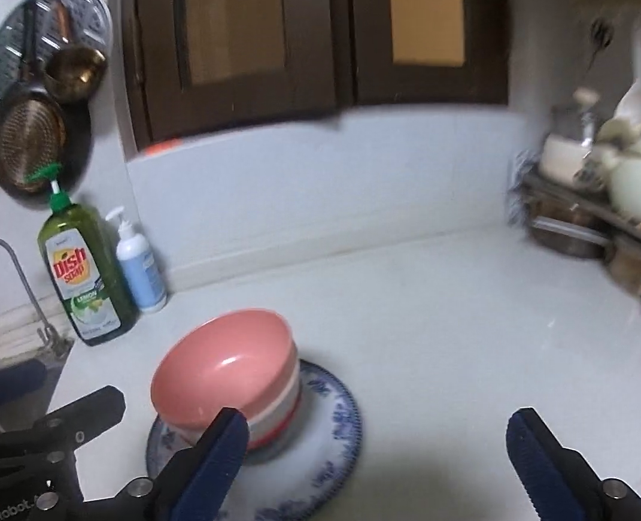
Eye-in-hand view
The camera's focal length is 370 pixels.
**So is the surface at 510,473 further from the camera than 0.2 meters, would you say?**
Yes

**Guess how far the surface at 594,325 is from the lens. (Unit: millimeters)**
412 millimeters

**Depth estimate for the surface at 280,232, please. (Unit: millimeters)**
648 millimeters

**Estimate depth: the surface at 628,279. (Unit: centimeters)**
44.3 centimeters

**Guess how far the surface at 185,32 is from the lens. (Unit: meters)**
0.496 meters

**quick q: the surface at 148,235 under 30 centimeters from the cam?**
No

